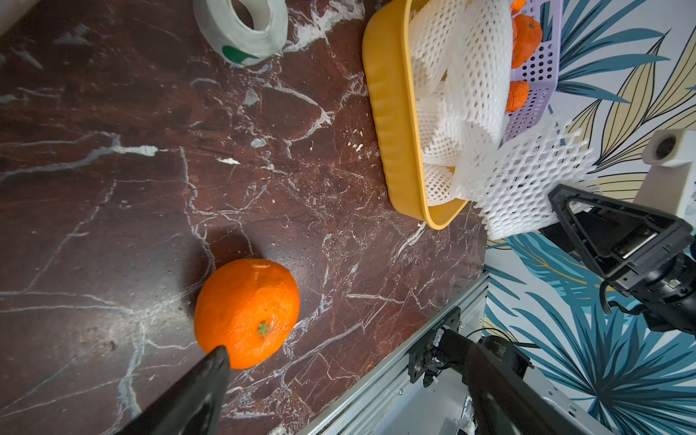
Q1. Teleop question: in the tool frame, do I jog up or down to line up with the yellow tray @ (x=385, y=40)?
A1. Up

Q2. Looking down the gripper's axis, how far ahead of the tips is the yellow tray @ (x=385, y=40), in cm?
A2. Around 20.3 cm

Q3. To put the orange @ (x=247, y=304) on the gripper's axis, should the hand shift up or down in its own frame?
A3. Down

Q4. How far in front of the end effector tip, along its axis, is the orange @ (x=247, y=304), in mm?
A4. Around 59 mm

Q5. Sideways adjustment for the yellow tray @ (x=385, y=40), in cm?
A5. Right by 3.5 cm

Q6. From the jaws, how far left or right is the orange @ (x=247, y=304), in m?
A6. Left by 0.067 m

